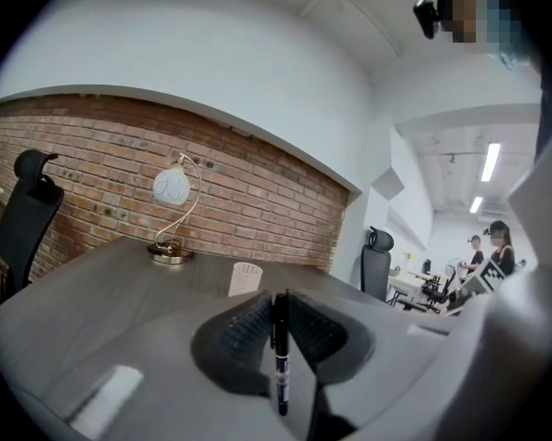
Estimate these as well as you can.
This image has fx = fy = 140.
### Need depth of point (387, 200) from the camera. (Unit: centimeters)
112.1 cm.

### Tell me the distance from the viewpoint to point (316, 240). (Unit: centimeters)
99.6 cm.

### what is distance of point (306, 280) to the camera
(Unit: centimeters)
66.4 cm.

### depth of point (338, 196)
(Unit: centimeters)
106.5 cm.

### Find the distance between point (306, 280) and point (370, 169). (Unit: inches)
38.7 in.

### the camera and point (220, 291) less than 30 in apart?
Yes.

